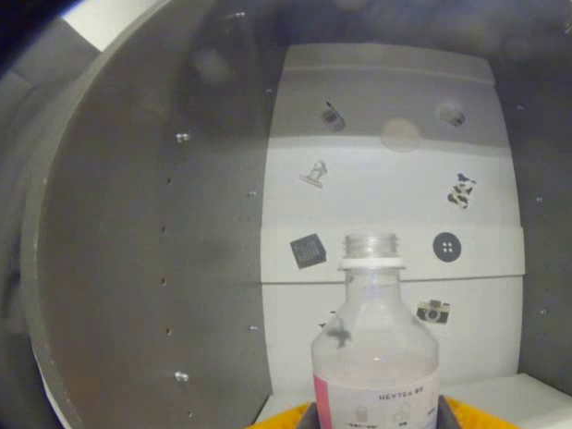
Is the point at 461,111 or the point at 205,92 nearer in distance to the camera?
the point at 205,92

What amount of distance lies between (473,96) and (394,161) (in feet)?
0.72

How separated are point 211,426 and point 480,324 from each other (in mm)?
357

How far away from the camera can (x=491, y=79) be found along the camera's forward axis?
0.40 m

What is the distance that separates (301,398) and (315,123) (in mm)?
439

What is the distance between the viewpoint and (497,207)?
34.0 centimetres

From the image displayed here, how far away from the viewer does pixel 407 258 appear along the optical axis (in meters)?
0.35

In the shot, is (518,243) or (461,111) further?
(461,111)

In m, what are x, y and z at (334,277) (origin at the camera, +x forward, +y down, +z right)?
(0.362, 0.091, 0.060)

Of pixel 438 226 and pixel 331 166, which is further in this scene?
pixel 331 166

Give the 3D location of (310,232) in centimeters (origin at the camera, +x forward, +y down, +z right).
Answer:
(38.4, 2.7, 3.2)

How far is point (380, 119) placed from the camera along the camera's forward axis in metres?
0.41

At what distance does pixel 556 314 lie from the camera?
22.0 cm

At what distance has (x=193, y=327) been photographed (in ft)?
0.63

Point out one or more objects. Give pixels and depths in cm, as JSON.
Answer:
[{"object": "bottle", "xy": [375, 399], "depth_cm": 8.6}]

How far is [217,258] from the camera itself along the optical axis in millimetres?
252

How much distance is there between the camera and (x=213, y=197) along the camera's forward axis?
25.1 centimetres

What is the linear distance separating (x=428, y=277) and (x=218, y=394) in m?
0.29
